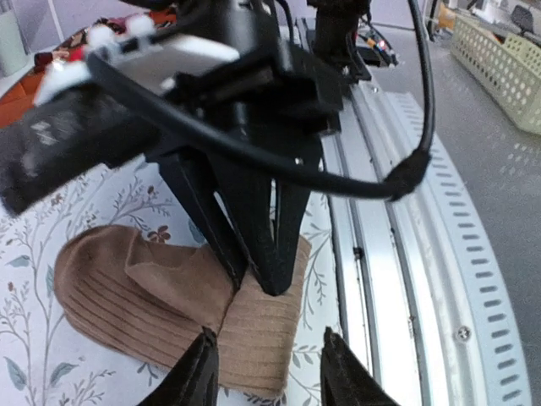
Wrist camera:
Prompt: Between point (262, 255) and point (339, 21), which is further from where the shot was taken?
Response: point (339, 21)

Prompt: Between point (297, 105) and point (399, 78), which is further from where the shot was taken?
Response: point (399, 78)

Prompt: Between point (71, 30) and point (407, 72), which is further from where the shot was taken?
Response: point (71, 30)

